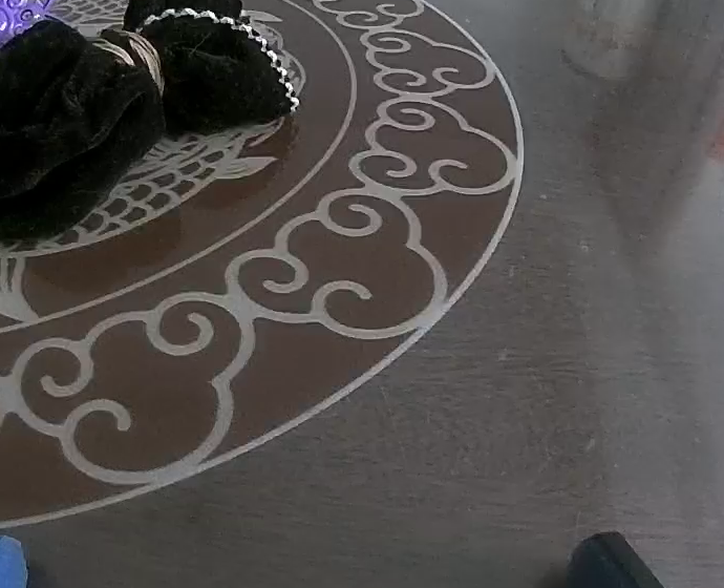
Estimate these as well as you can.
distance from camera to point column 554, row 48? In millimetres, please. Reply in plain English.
The camera sees point column 554, row 48 at a depth of 248 mm.
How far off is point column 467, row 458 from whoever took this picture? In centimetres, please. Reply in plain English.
Point column 467, row 458 lies at roughly 12.4 cm from the camera.
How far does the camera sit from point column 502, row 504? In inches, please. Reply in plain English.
In this image, the depth of point column 502, row 504 is roughly 4.6 in.
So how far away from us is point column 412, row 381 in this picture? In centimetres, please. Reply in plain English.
Measured from the camera, point column 412, row 381 is 13.5 cm away.
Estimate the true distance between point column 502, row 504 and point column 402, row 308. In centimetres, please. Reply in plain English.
Point column 502, row 504 and point column 402, row 308 sit about 5.1 cm from each other.
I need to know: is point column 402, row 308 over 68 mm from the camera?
yes
